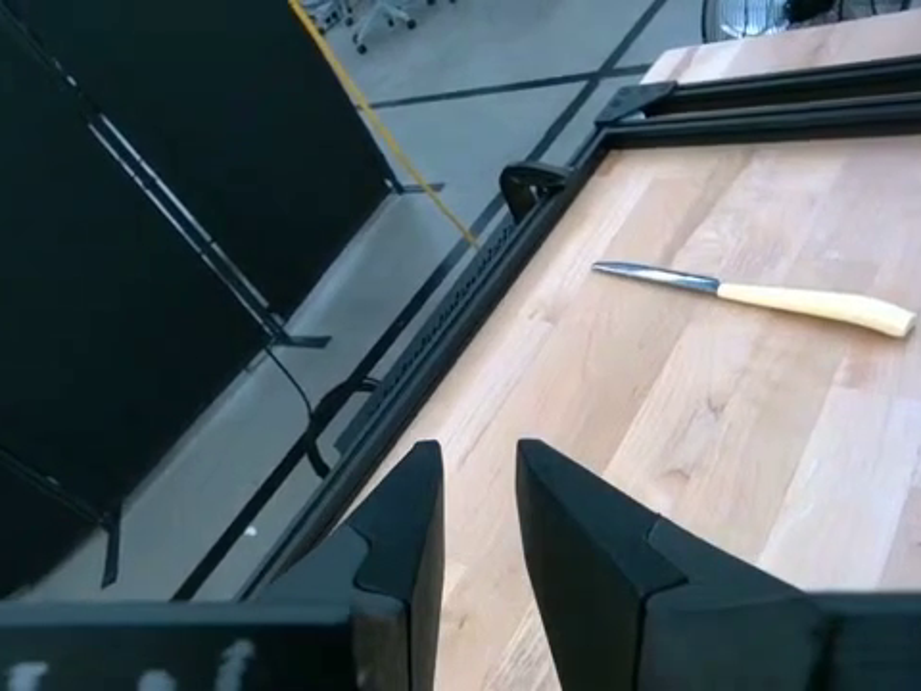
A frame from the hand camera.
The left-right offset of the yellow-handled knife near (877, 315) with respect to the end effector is 10 inches to the right.
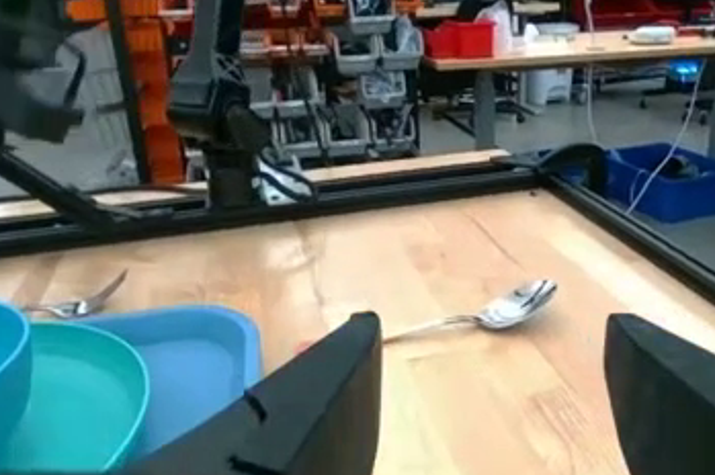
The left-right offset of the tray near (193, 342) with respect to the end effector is 7 inches to the left.
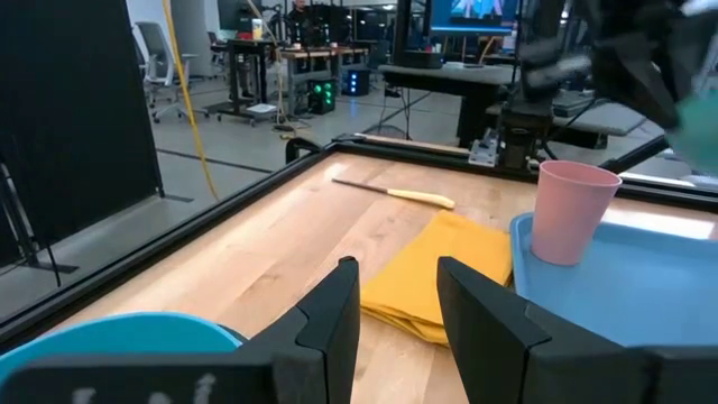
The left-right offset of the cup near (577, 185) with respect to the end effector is 8 inches to the right.
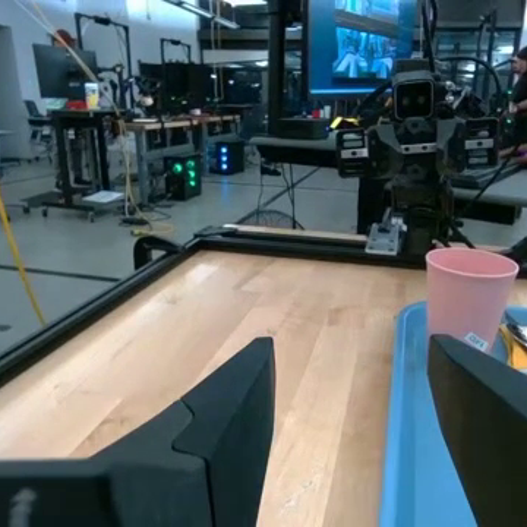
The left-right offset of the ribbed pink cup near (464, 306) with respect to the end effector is 5 inches to the right.
